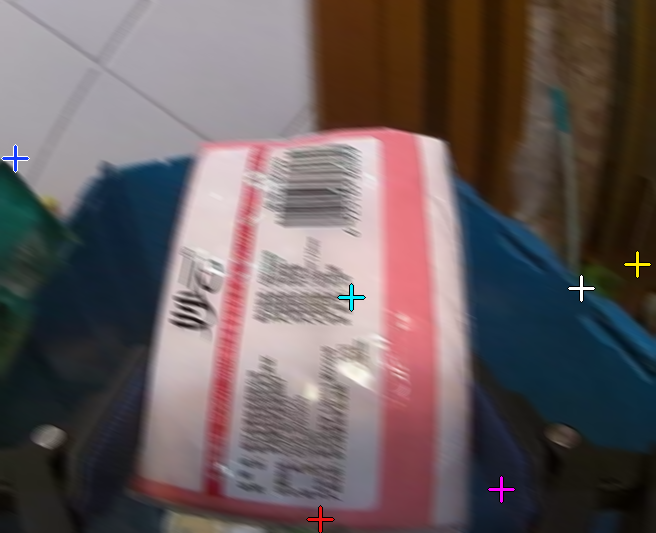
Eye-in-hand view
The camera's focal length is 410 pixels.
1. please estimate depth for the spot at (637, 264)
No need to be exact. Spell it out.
Seven hundred fifty-five millimetres
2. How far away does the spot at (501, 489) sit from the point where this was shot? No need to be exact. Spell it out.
Seventy-three millimetres
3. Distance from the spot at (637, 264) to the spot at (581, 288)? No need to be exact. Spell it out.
Seven hundred sixty-three millimetres
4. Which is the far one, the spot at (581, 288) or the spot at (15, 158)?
The spot at (15, 158)
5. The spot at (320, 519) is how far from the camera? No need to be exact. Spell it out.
Seventy-six millimetres
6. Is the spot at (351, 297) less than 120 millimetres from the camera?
Yes
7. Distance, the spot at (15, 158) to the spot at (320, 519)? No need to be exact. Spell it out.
Nine hundred forty-five millimetres
